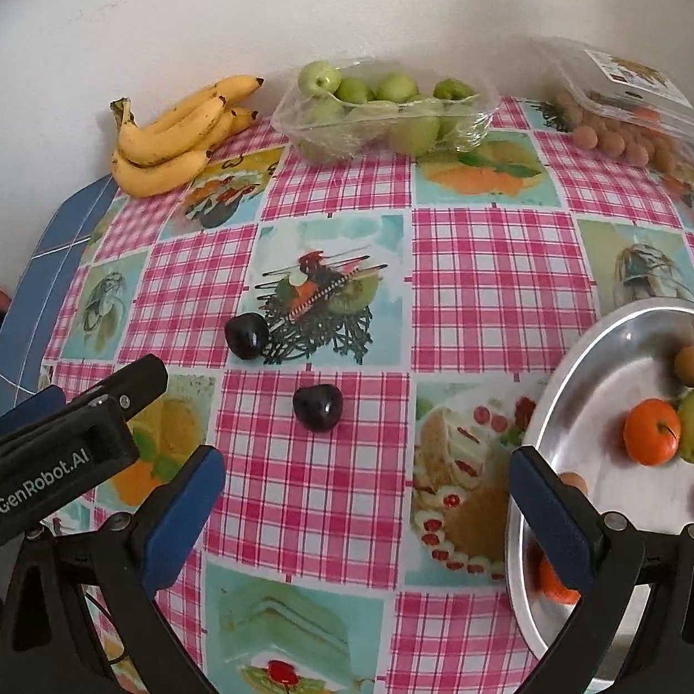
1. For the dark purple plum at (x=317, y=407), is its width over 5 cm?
no
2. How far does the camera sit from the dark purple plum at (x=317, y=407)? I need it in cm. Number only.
17.8
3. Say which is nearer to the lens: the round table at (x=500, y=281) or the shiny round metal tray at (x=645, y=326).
shiny round metal tray
